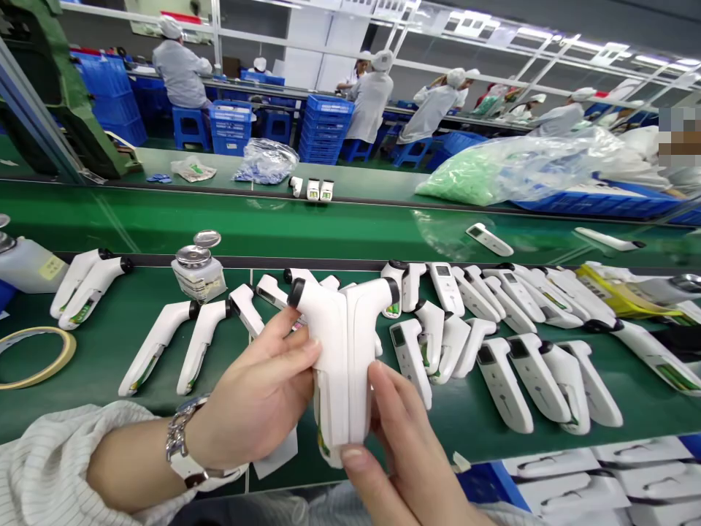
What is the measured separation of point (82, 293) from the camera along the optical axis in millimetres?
225

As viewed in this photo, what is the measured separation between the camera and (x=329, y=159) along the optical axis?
2637mm

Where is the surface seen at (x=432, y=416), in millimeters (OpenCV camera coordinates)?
(99, 259, 329)

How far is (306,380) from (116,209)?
88.6 cm

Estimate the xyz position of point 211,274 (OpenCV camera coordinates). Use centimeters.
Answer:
(-18.2, 2.0, 26.7)

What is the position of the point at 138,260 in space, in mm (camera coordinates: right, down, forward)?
(-364, -6, 315)

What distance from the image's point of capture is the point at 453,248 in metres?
1.122

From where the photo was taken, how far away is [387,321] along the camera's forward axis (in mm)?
413

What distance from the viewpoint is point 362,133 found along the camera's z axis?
8.746 ft

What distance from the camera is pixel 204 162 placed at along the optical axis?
0.672m

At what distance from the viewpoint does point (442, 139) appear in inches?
152.94

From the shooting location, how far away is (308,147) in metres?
2.367

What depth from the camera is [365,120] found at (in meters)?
2.561

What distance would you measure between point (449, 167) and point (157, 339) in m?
1.016

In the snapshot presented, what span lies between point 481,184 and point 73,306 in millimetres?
1094
